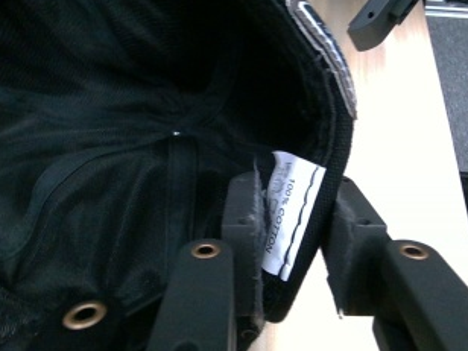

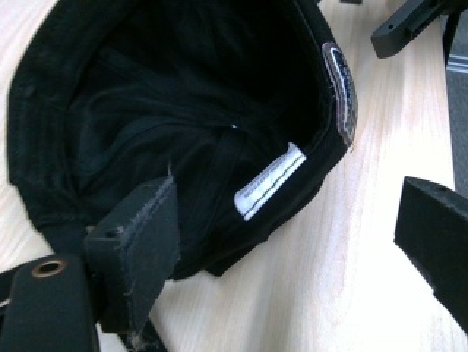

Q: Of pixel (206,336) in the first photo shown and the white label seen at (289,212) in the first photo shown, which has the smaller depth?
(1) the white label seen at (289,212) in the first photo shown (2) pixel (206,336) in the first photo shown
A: (2) pixel (206,336) in the first photo shown
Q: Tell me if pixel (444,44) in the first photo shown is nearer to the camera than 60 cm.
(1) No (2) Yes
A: (1) No
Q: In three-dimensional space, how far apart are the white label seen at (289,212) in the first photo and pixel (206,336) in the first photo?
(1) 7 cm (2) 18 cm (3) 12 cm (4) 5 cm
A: (4) 5 cm
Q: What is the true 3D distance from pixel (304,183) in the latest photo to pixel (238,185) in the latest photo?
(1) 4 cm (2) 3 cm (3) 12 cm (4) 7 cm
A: (4) 7 cm
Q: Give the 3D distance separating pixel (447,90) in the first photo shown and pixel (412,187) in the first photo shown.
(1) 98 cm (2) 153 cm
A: (1) 98 cm
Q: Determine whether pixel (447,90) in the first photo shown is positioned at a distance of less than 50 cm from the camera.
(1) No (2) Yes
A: (1) No
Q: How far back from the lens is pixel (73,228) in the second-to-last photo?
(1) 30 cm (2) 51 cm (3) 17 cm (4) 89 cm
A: (3) 17 cm
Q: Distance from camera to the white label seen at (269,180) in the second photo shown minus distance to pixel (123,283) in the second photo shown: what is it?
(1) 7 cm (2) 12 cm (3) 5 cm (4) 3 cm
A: (1) 7 cm
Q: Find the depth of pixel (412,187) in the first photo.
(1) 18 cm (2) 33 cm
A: (1) 18 cm
